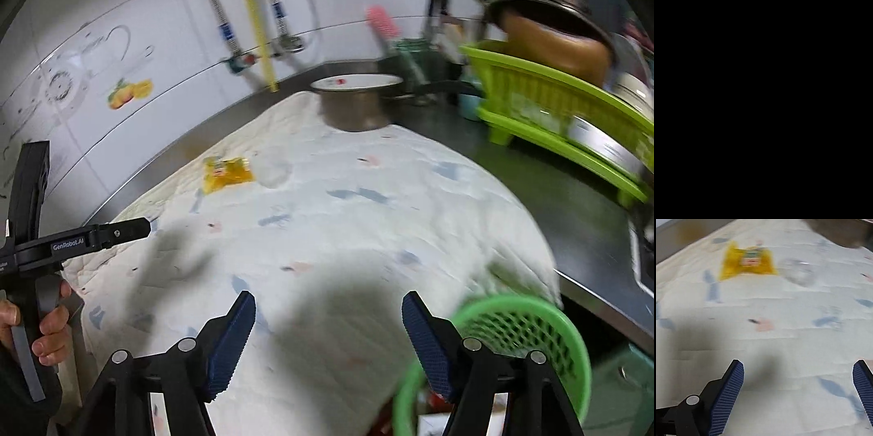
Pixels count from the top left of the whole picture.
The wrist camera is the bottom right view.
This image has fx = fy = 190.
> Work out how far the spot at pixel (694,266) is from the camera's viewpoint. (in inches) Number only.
12.6
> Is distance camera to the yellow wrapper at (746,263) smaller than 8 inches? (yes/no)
No.
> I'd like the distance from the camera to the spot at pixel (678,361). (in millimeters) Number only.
242
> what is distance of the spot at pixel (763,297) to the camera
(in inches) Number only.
12.1
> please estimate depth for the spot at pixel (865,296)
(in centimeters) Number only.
32.2
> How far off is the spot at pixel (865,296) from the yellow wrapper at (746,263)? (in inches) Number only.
9.4
